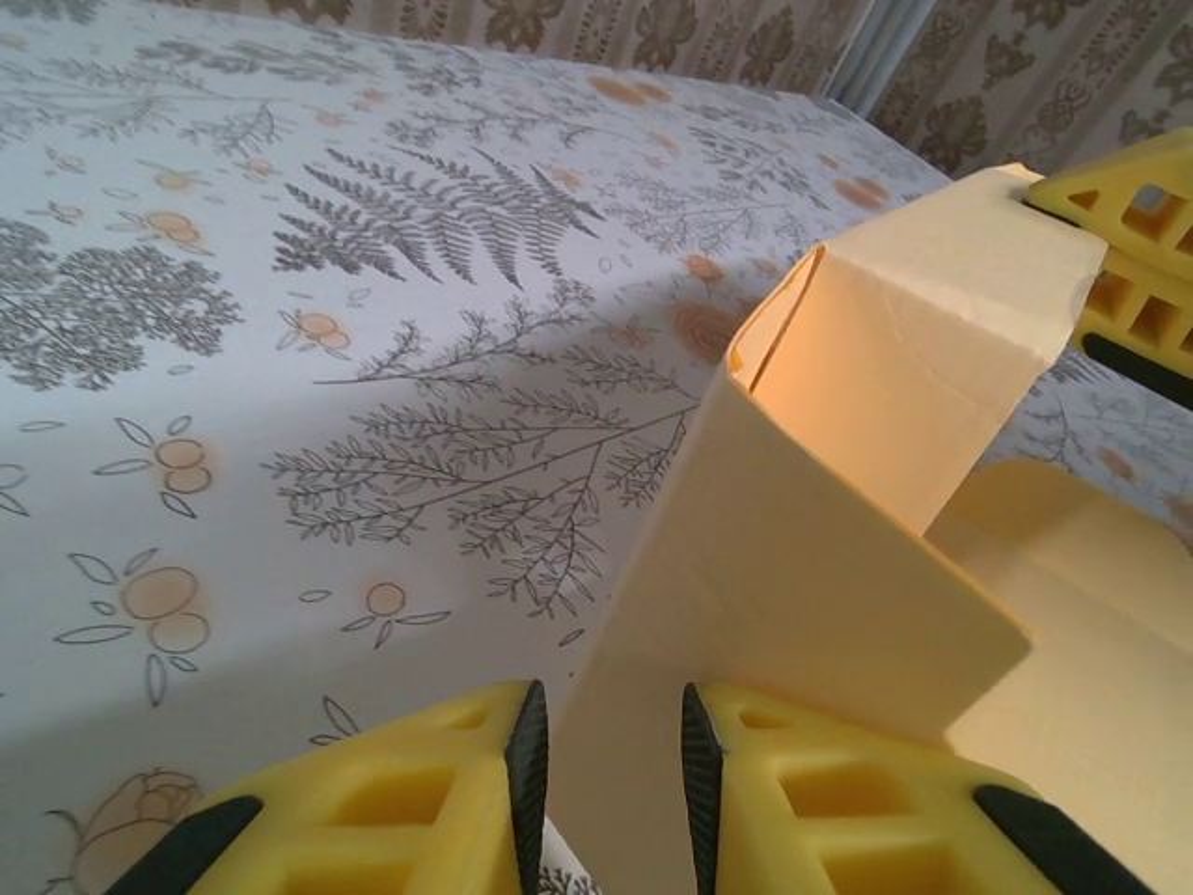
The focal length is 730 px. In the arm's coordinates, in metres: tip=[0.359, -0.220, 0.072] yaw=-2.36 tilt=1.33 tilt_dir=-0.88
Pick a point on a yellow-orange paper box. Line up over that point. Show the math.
Yellow-orange paper box: at (785, 577)
Where the gripper would land: (505, 871)
Error right in the image ≈ 0.009 m
Error up in the image ≈ 0.004 m
Image right, in the arm's axes = (cos(yaw), sin(yaw)) = (cos(-2.36), sin(-2.36)) = (-0.710, -0.704)
Image up, in the arm's axes = (-sin(yaw), cos(yaw)) = (0.704, -0.710)
Move = error right · image right + error up · image up = 0.009 · (-0.710, -0.704) + 0.004 · (0.704, -0.710) = (-0.004, -0.009) m
Goal = tip + move = (0.359, -0.220) + (-0.004, -0.009) = (0.355, -0.229) m
Distance to move = √((-0.004)² + (-0.009)²) = 0.010 m
Lined up before moving (within 0.02 m)? 0.010 < 0.02, so yes
